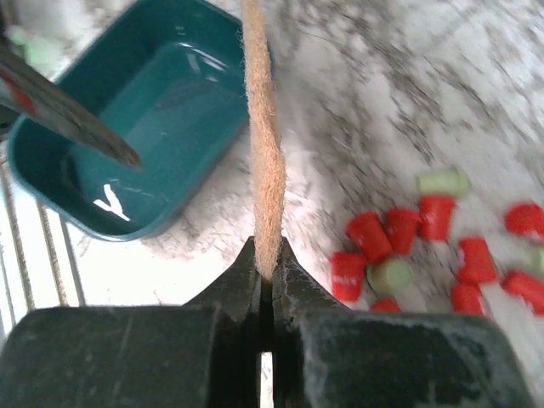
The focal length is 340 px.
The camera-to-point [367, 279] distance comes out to 331 mm.
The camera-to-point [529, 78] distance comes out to 396 mm.
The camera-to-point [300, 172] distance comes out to 358 mm.
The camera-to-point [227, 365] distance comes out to 43 mm.
